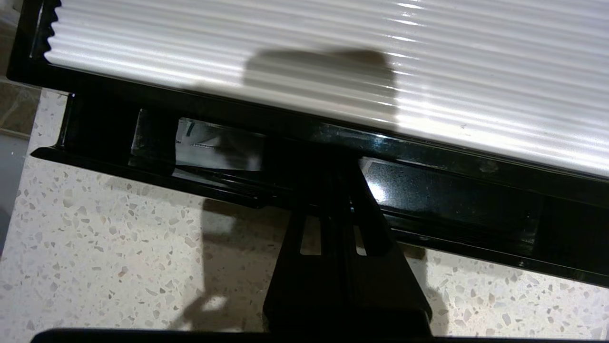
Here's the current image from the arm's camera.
### Is the surface at (471, 72) nearer the camera than the surface at (198, 209) is? Reply YES or NO.
YES.

### Calculate the distance from the surface at (284, 116) to the surface at (91, 262).
0.146m.

### Which is nearer to us in this shot, the surface at (284, 116) or the surface at (476, 287)?
The surface at (284, 116).

### In this picture, how far from the camera is the surface at (535, 310)?
0.151m.

